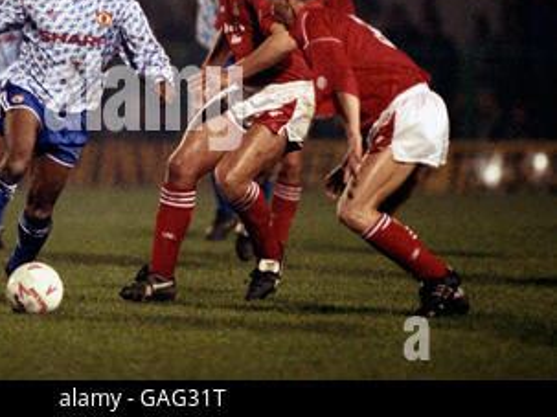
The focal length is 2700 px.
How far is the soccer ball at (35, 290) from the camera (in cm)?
1374.2
